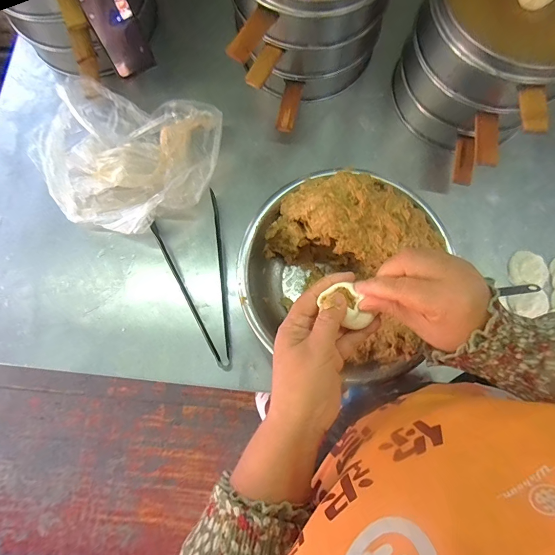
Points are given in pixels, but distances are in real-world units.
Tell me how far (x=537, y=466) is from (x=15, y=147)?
2.629ft

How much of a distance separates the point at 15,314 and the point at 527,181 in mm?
869

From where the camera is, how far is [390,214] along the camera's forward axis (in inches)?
17.50

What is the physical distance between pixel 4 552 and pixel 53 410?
0.458 meters

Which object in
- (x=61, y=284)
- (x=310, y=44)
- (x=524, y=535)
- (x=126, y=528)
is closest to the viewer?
(x=524, y=535)

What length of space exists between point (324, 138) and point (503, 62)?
0.268 meters

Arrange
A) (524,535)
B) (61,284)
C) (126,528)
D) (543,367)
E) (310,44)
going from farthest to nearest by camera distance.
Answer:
(126,528) → (61,284) → (310,44) → (543,367) → (524,535)

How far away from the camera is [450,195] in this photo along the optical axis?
58.9 cm

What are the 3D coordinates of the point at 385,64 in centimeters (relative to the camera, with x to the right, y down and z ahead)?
(19.8, -39.0, 63.1)

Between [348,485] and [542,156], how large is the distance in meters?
0.645

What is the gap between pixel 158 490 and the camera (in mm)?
1221

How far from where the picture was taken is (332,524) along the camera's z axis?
21.5 cm

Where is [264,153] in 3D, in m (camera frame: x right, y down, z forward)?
(-0.021, -0.216, 0.600)

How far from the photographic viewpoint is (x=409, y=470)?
219mm

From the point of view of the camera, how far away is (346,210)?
0.443 m

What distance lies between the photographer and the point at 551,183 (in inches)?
22.99

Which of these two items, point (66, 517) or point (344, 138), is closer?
point (344, 138)

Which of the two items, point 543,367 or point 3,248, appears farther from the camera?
point 3,248

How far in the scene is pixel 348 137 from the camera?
0.609m

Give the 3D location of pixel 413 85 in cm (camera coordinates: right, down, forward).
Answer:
(21.7, -30.4, 54.7)

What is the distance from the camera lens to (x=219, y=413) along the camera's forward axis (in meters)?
1.276

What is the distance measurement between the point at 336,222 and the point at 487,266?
0.980 ft

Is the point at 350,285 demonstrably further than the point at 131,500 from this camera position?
No
